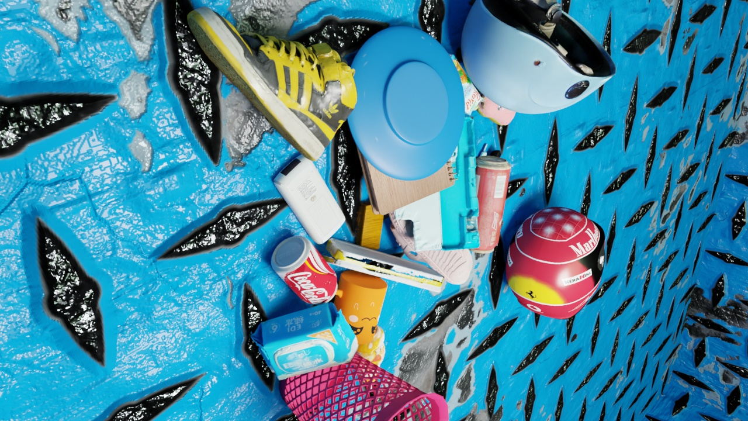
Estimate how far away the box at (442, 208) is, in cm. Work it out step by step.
Edges: (465, 116), (470, 248)
Real size across the line of sight ≈ 21.7 cm
Size in pixels = √((470 - 465)² + (248 - 116)²) = 132 px
Focal length ≈ 540 px
Distance = focal length · real size / size in pixels = 540 · 21.7 / 132 = 88.8 cm
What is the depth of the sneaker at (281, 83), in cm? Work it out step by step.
Edges: (190, 11), (323, 151)
Real size across the line of sight ≈ 23.0 cm
Size in pixels = √((323 - 190)² + (151 - 11)²) = 193 px
Distance = focal length · real size / size in pixels = 540 · 23.0 / 193 = 64.4 cm
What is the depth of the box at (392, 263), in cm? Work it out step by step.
Edges: (326, 248), (443, 284)
Real size across the line of sight ≈ 19.6 cm
Size in pixels = √((443 - 326)² + (284 - 248)²) = 122 px
Distance = focal length · real size / size in pixels = 540 · 19.6 / 122 = 86.8 cm
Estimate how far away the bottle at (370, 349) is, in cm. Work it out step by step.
Edges: (381, 327), (363, 357)
Real size across the line of sight ≈ 6.2 cm
Size in pixels = √((381 - 363)² + (357 - 327)²) = 35 px
Distance = focal length · real size / size in pixels = 540 · 6.2 / 35 = 95.7 cm
